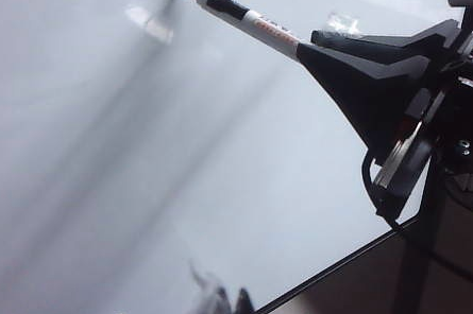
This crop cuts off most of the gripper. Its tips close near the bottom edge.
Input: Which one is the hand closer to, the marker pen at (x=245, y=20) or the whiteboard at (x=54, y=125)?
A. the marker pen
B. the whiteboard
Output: A
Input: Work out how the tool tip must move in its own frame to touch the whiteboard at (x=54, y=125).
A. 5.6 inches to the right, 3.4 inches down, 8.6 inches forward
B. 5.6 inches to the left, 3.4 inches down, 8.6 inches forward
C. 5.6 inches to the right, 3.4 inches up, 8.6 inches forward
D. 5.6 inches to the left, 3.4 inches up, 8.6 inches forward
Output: B
